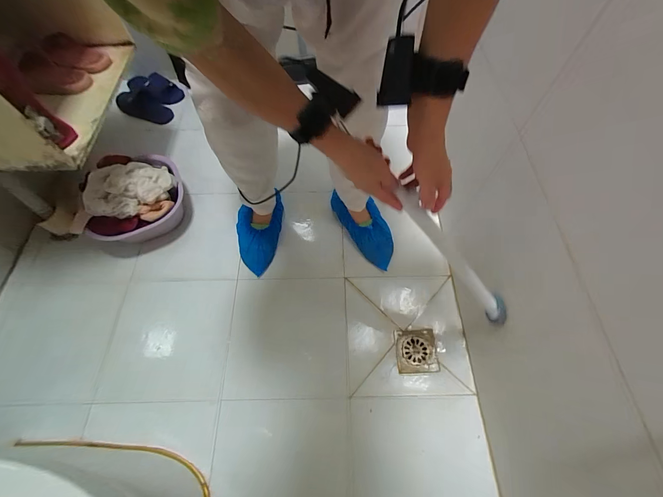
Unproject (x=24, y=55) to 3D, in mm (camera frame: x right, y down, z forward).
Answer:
(-652, -410, 619)

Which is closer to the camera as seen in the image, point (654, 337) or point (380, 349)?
point (654, 337)

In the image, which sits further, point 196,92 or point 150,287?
point 150,287

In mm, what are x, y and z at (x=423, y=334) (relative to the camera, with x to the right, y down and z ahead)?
(233, 220, 743)

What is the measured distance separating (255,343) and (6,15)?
0.892 meters

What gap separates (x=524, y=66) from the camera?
0.446 metres

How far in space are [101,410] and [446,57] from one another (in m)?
0.934

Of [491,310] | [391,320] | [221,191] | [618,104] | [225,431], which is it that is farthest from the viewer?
[221,191]

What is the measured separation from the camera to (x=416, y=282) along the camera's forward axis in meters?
0.801

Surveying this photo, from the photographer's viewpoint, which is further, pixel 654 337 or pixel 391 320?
pixel 391 320

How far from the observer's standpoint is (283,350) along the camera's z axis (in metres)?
0.744

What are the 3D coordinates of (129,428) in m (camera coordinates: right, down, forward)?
(-0.444, 0.397, 0.641)

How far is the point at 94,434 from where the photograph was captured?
62.5 centimetres

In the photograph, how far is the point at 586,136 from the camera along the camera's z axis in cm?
40.9

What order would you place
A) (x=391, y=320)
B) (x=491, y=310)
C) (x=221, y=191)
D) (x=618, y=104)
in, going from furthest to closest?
(x=221, y=191) > (x=391, y=320) > (x=491, y=310) > (x=618, y=104)

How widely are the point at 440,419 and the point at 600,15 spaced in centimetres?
73.7

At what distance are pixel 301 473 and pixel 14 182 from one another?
38.53 inches

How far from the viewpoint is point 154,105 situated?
1.133 meters

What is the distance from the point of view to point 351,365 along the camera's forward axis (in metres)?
0.707

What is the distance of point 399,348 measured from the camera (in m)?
0.731

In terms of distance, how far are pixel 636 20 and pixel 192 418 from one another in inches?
38.46

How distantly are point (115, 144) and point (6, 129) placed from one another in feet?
1.714

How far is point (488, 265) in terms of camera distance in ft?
2.015
